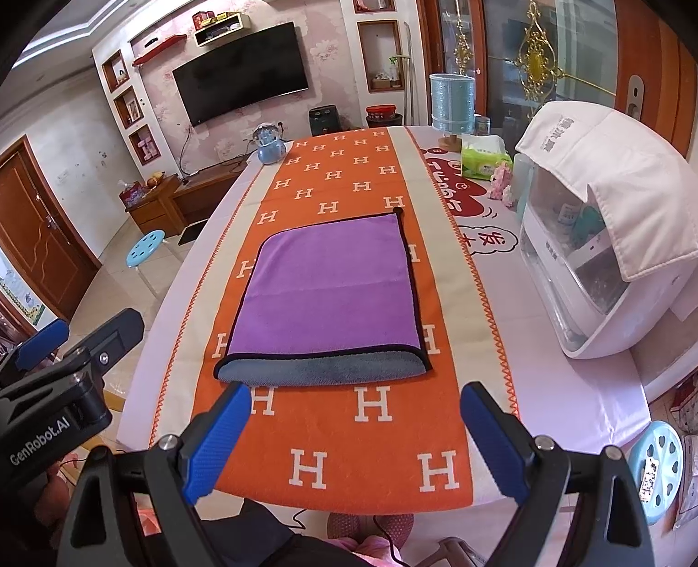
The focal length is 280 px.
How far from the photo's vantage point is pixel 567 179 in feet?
0.72

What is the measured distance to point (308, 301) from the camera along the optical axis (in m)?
0.44

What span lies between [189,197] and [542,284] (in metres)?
2.63

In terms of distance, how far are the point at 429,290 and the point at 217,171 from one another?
240.6cm

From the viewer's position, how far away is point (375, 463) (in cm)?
26.4

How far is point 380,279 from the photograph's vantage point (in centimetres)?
44.3

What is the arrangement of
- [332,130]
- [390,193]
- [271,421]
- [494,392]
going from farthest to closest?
1. [332,130]
2. [390,193]
3. [271,421]
4. [494,392]

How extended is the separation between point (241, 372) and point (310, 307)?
0.474ft

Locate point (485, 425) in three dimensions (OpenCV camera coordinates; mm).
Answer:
(49, 50, 83)

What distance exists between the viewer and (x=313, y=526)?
27.98 inches

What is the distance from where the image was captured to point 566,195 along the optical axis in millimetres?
300

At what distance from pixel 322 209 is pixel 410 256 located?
0.26 metres

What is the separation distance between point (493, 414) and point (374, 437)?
0.24 metres

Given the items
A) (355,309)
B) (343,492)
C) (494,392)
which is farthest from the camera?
(355,309)

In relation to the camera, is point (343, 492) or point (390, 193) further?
point (390, 193)

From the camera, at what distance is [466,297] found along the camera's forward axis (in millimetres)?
395

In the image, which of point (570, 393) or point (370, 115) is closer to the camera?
point (570, 393)

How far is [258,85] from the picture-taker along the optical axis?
1.76 m

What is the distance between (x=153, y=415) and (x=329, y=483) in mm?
310

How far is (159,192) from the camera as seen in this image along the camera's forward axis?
1.99 m

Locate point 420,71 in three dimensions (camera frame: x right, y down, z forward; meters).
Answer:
(0.493, -1.536, 1.535)

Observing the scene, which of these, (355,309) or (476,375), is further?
(355,309)

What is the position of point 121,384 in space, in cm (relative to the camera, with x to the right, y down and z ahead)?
(-147.4, 60.8, 126.9)
